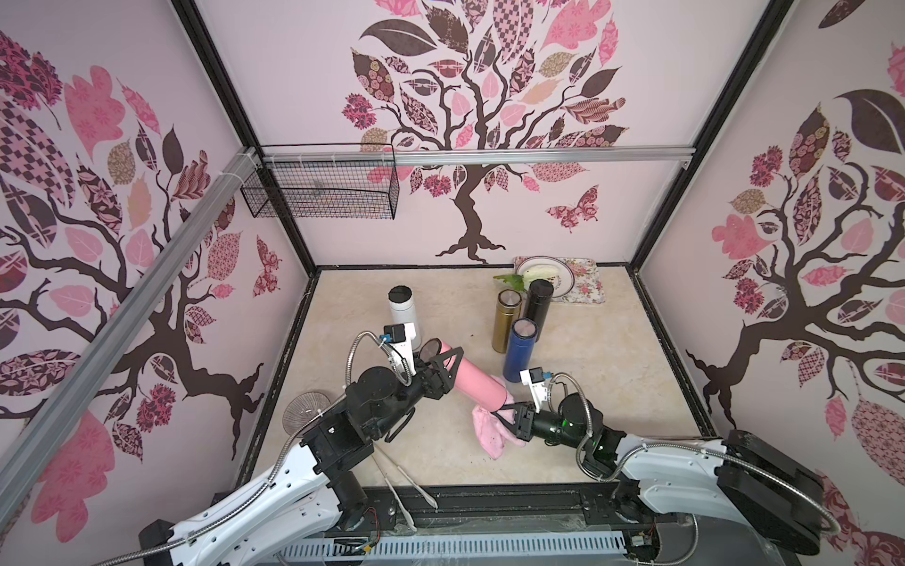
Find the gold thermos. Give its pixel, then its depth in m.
(509, 303), 0.853 m
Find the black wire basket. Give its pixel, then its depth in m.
(271, 189), 0.980 m
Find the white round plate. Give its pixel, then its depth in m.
(549, 268), 1.168 m
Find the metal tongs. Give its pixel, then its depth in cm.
(424, 494), 75.3 cm
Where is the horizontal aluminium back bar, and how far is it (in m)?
(267, 154), 0.932 m
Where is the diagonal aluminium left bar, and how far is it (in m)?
(121, 331), 0.533 m
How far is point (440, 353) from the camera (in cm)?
62.0
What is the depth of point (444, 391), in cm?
59.8
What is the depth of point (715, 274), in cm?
89.9
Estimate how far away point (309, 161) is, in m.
0.922
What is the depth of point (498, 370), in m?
0.974
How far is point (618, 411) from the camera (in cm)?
91.1
